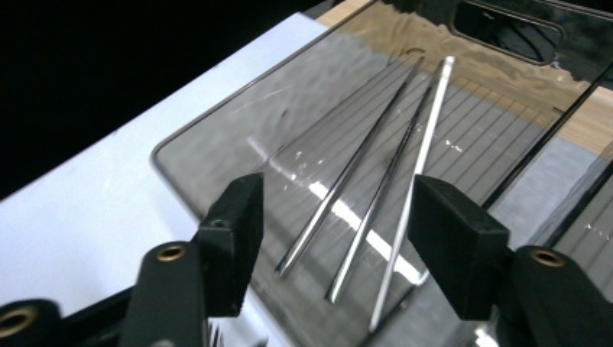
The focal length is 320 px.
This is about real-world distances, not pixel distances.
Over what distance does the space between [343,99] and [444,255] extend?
0.219 meters

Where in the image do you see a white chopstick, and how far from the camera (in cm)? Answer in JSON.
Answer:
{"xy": [430, 129], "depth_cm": 25.4}

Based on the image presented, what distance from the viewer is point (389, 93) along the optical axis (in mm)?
282

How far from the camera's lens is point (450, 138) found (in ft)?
0.811

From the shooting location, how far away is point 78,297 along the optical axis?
0.223 meters

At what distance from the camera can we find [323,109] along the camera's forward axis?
0.895 feet

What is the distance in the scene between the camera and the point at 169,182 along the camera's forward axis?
0.171 metres

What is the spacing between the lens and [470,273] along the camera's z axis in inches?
2.87

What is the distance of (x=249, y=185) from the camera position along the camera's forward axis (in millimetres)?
92

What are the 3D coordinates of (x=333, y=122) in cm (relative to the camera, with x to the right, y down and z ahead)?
(2.3, -4.4, 27.3)

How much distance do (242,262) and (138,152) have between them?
262 millimetres

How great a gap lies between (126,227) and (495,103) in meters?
0.317

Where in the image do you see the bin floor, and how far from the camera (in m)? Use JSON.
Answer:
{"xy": [315, 164], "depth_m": 0.253}

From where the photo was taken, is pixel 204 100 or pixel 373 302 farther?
pixel 204 100

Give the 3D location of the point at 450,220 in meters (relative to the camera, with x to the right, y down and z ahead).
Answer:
(0.037, 0.012, 0.081)

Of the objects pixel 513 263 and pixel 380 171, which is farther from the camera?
pixel 380 171

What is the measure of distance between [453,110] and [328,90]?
105 mm

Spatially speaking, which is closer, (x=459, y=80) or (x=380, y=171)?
(x=380, y=171)

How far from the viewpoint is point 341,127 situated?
269mm
